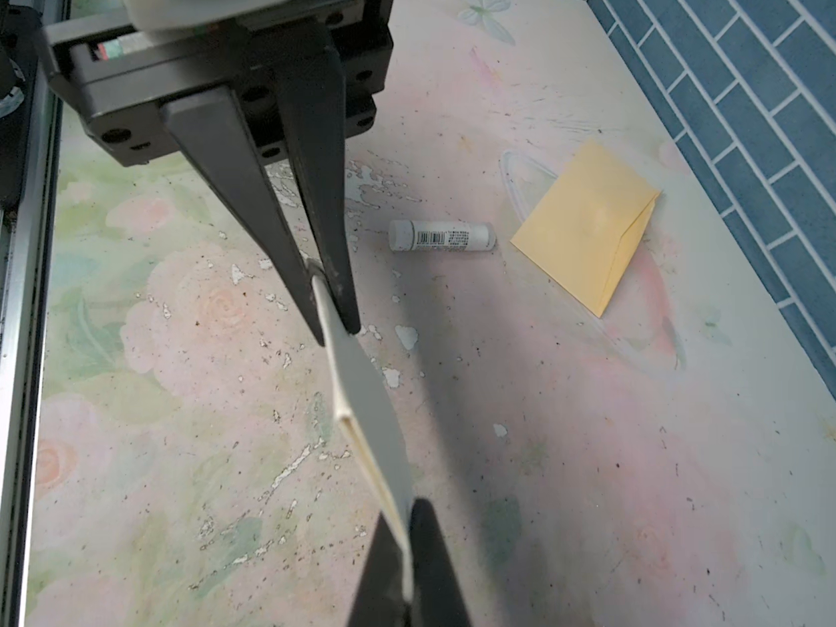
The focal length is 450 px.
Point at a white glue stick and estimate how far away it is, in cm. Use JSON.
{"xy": [414, 234], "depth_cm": 39.5}
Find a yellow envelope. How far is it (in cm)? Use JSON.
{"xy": [579, 237], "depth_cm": 48.5}
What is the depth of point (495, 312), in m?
0.410
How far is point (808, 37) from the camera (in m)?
0.503
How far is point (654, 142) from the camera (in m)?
0.611
